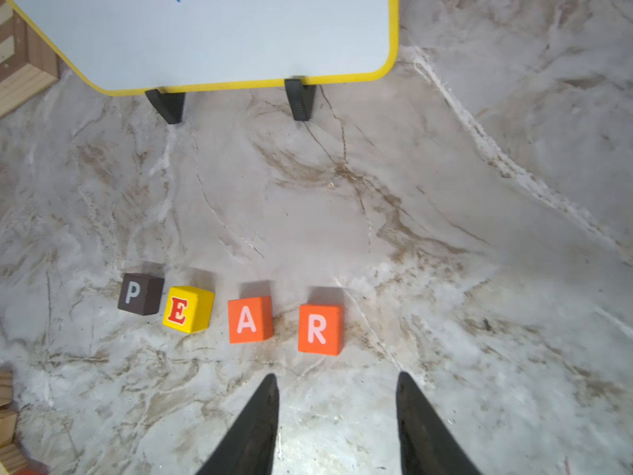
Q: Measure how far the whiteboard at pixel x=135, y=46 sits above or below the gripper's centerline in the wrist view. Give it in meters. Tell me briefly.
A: 0.120 m up.
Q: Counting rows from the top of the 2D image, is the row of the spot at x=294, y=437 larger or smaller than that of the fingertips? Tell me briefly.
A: The row number is larger for the spot at x=294, y=437.
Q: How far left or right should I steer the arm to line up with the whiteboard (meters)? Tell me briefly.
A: Around 0.166 m left.
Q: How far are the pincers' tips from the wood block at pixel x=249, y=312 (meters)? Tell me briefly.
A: It's 0.121 m.
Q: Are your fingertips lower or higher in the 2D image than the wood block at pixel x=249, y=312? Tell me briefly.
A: In the 2D image, the fingertips appear lower than the wood block at pixel x=249, y=312.
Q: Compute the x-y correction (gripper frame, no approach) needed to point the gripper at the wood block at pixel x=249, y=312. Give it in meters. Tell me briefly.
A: You'd move 0.067 m left and 0.047 m down.
